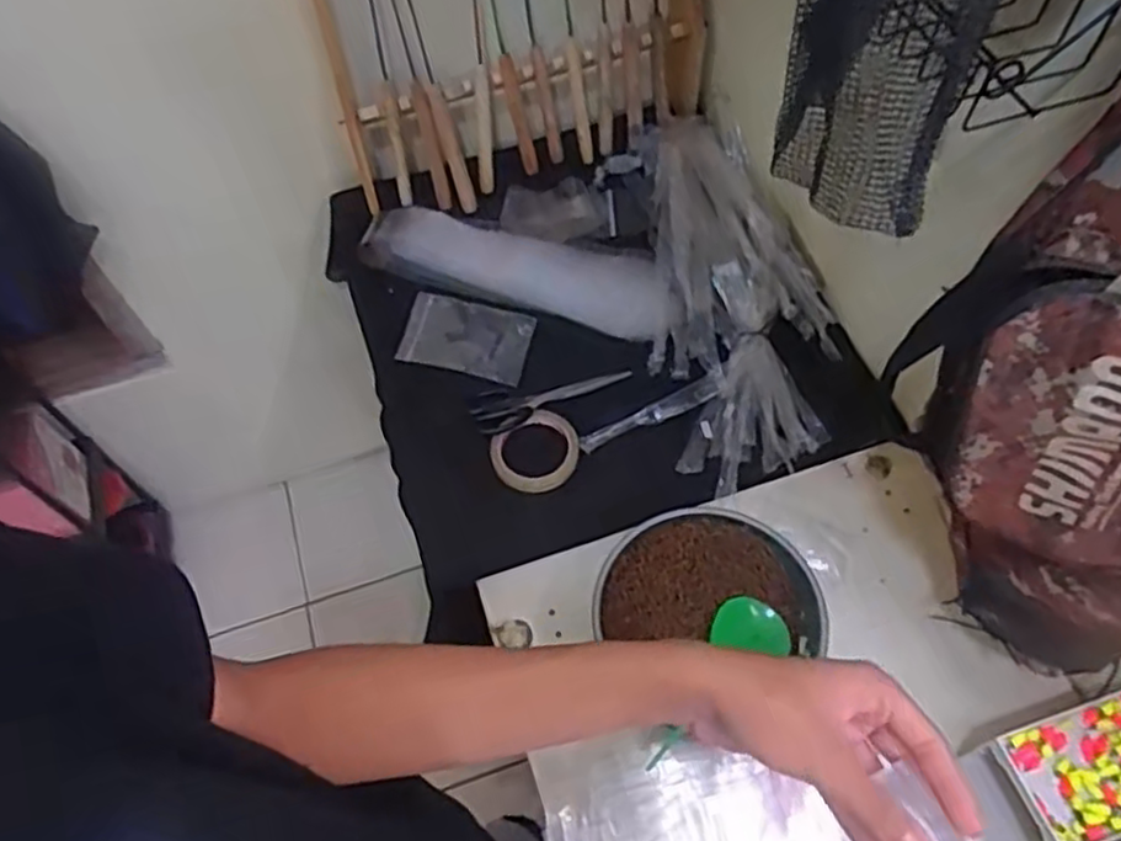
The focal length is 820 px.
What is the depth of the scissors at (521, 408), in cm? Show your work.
Edges: (469, 412), (633, 375)
Real size across the line of sight ≈ 19.3 cm
Apparent size = √((633 - 469)² + (412 - 375)²) = 168 px
Distance from the camera = focal length · real size / apparent size = 820 · 19.3 / 168 = 94.2 cm
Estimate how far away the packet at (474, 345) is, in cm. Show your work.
Edges: (406, 324), (527, 353)
Real size across the line of sight ≈ 15.0 cm
Apparent size = √((527 - 406)² + (353 - 324)²) = 124 px
Distance from the camera = focal length · real size / apparent size = 820 · 15.0 / 124 = 99.2 cm
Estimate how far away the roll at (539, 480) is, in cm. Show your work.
Edges: (489, 451), (580, 451)
Real size across the line of sight ≈ 10.1 cm
Apparent size = 580 - 489 = 91 px
Distance from the camera = focal length · real size / apparent size = 820 · 10.1 / 91 = 91.0 cm
